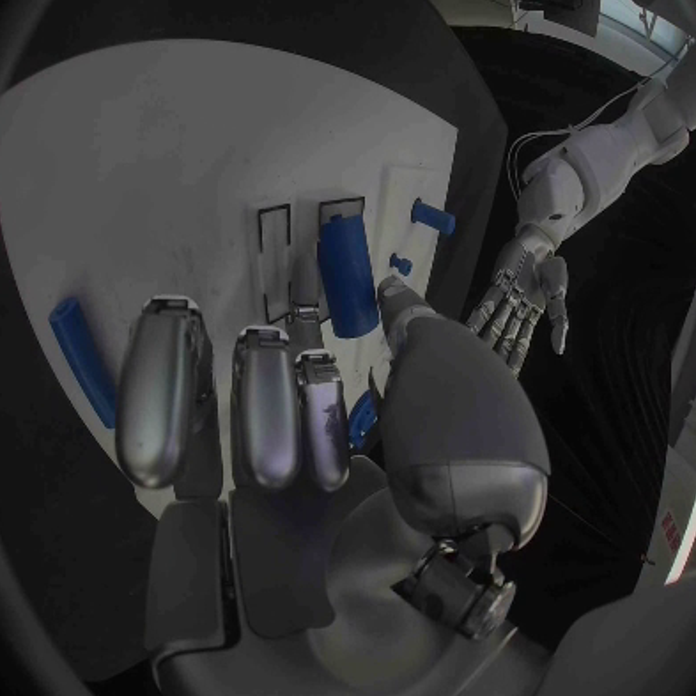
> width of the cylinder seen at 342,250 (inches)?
1.1 inches wide.
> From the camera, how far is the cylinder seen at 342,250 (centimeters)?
That's 13.2 centimeters.
